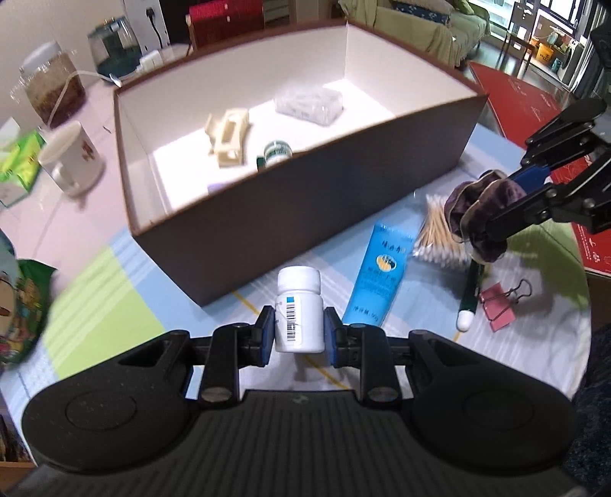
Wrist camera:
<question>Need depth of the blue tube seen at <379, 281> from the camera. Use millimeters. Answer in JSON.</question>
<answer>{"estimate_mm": 228}</answer>
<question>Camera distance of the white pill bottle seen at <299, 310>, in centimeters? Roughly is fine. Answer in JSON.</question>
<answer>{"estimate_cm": 14}</answer>
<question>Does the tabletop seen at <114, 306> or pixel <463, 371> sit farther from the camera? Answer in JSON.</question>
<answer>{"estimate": "tabletop seen at <114, 306>"}</answer>
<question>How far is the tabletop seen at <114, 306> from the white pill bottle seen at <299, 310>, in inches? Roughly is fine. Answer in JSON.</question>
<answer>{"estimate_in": 8}</answer>
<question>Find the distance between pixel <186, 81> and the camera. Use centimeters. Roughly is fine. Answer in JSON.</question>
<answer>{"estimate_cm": 29}</answer>
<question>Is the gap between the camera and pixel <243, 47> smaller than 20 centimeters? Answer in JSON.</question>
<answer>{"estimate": false}</answer>
